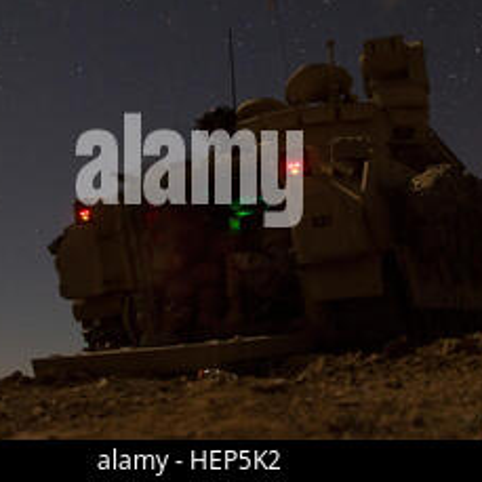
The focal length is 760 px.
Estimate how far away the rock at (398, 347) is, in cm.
864.8
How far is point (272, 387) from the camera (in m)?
6.418
